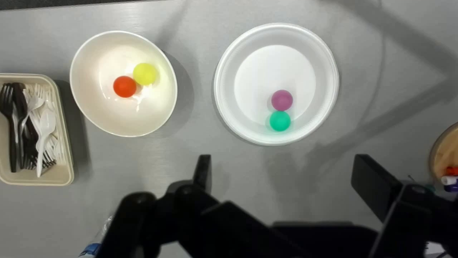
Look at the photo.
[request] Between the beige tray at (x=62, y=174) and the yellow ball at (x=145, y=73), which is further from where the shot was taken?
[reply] The beige tray
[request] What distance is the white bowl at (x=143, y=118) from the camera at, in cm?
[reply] 50.0 centimetres
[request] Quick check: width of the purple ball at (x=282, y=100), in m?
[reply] 0.039 metres
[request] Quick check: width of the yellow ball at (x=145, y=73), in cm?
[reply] 4.4 centimetres
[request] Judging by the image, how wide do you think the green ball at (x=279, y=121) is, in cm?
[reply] 4.1 centimetres
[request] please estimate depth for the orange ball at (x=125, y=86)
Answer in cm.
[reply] 47.2 centimetres
